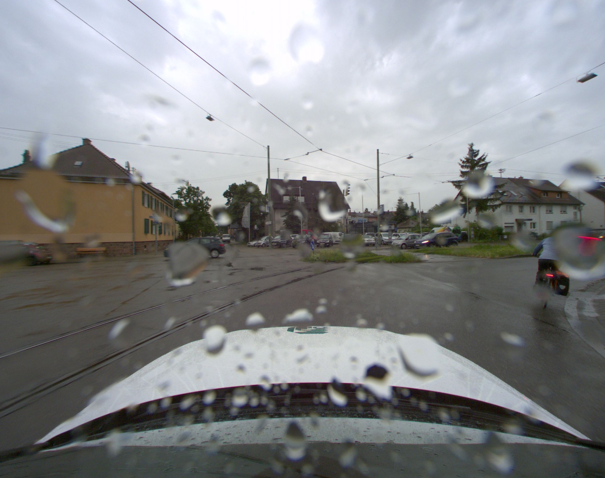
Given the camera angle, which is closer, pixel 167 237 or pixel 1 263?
pixel 1 263

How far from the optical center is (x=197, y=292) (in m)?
6.64

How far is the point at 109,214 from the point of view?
22166mm

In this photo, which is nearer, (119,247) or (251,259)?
(251,259)

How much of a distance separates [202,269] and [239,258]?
17.8 ft

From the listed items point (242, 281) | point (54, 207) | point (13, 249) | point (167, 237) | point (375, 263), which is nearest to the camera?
point (242, 281)

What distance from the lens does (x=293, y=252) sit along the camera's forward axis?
22.4m

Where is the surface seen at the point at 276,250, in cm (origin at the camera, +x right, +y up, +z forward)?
(-263, -119, 2535)

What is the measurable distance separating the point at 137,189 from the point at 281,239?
48.5 ft

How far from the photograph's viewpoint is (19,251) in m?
16.8

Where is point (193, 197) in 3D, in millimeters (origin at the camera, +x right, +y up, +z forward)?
(-20601, 7887, 46629)

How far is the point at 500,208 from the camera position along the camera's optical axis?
134ft

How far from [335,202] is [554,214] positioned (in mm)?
40007

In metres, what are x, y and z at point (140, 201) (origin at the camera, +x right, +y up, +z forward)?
(-15.47, 3.54, 23.57)

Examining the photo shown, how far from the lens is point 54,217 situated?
20.9 metres

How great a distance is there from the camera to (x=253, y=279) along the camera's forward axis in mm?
8504

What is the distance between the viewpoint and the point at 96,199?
21.9m

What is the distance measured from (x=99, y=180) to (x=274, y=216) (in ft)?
93.4

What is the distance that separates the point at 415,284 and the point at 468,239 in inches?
1556

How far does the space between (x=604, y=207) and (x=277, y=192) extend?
65.4 metres

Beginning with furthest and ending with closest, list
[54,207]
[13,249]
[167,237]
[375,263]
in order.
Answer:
[167,237] > [54,207] > [13,249] > [375,263]

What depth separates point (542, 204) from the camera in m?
43.0

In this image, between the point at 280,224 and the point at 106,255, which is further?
the point at 280,224
